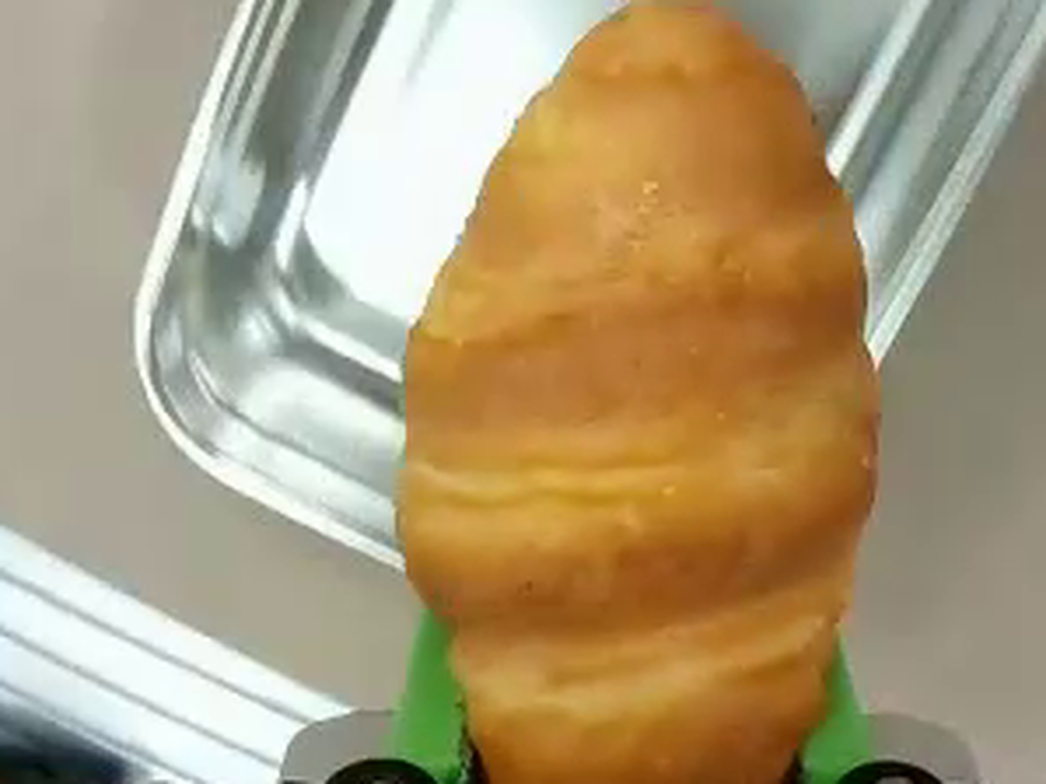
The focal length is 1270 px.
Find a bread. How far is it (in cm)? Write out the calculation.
Position in the image: (641, 386)
Endpoints: (398, 515), (856, 539)
Span in the image = √((856 - 398)² + (539 - 515)²) = 459 px
True span ≈ 4.3 cm
Distance from the camera = focal length · true span / span in the image = 1270 · 4.3 / 459 = 11.9 cm
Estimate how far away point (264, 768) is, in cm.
49.9
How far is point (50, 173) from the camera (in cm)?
27.9
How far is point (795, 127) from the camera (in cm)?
11.6
